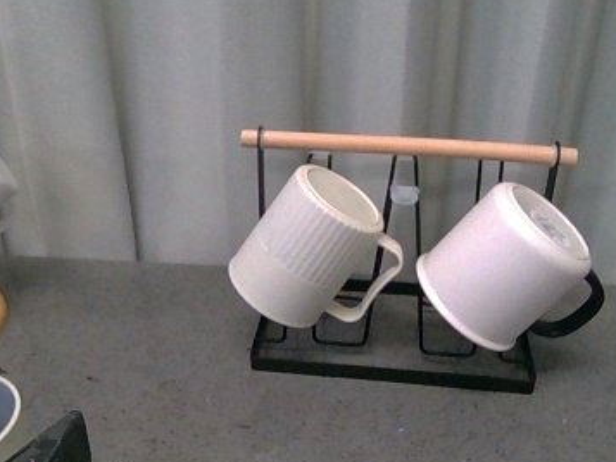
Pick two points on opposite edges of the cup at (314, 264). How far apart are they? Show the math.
Actual size ≈ 11.3 cm
Endpoints: (274, 319), (366, 196)
Size in pixels = √((366 - 274)² + (319 - 196)²) = 154 px
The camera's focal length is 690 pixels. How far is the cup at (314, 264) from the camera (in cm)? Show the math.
Depth = focal length · actual size / size in pixels = 690 · 11.3 / 154 = 50.6 cm
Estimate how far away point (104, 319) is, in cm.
62.0
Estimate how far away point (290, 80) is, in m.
0.613
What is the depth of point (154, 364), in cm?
56.5
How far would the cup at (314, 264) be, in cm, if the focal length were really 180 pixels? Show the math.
Depth = focal length · actual size / size in pixels = 180 · 11.3 / 154 = 13.2 cm
